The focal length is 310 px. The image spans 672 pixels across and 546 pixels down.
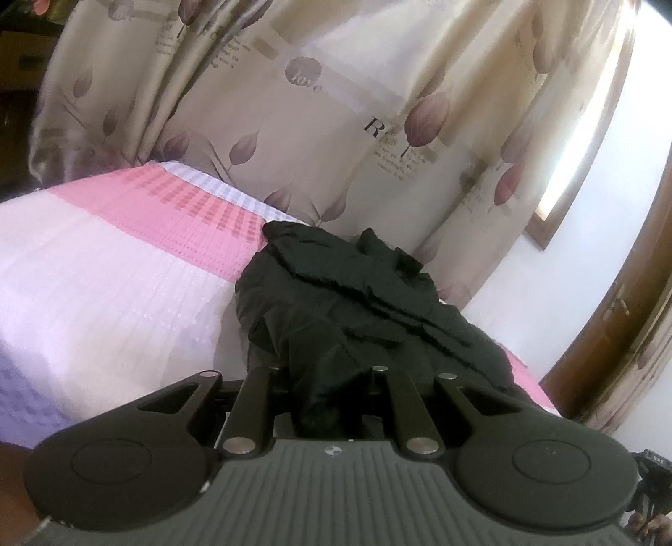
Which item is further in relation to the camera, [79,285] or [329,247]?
[329,247]

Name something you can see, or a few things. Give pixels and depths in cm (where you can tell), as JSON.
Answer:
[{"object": "bedspread", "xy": [105, 261], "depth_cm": 23.5}, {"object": "black garment", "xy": [349, 303], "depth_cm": 42.5}, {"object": "wooden door", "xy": [609, 328]}]

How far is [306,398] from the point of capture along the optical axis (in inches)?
3.82

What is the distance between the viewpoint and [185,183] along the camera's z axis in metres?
0.54

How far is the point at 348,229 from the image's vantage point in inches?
29.07

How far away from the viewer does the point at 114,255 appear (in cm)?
25.0

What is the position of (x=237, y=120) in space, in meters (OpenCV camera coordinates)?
(-0.220, -0.358, 0.616)

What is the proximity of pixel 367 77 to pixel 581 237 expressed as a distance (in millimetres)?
815

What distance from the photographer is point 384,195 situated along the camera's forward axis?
0.70m

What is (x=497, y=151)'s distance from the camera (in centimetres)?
63.5

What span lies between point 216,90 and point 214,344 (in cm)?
56.7

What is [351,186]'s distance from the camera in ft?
2.25

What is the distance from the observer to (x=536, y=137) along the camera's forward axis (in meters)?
0.61

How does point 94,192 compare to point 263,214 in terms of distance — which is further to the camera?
point 263,214

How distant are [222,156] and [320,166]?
233 millimetres

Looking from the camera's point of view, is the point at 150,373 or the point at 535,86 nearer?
the point at 150,373

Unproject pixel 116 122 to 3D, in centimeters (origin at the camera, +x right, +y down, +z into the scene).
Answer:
(-55.0, -39.3, 56.8)

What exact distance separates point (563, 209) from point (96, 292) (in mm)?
1070
